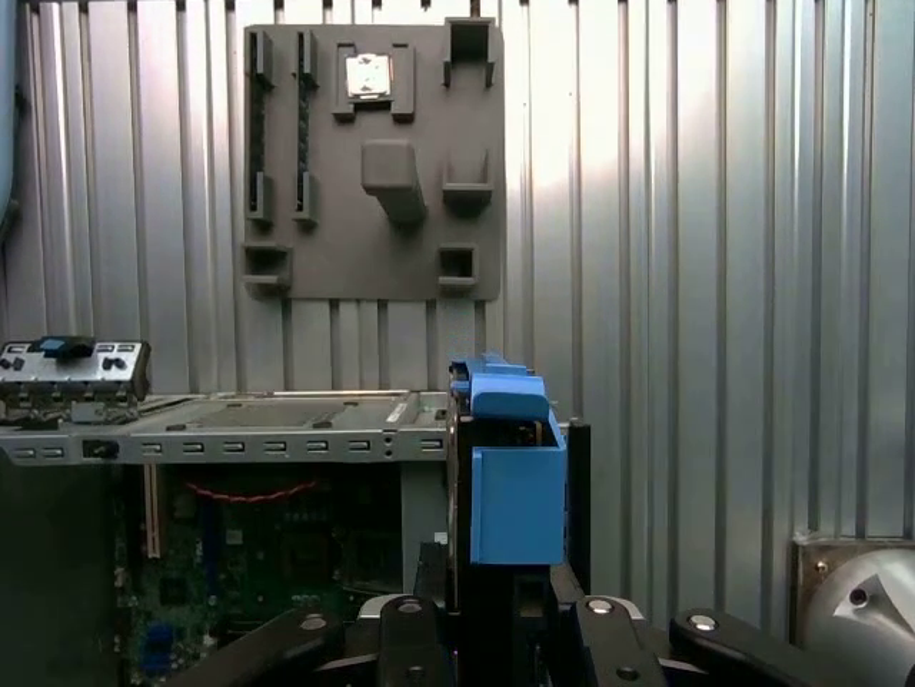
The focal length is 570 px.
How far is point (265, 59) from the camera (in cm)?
42.9
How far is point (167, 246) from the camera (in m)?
0.462
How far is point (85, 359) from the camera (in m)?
0.337
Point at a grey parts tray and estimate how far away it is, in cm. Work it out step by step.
Position in the image: (376, 122)
Endpoints: (246, 159), (503, 159)
Size in the image = 503 - 246 = 257 px
Physical size ≈ 20.1 cm
Distance from the camera = focal length · physical size / size in the image = 570 · 20.1 / 257 = 44.6 cm
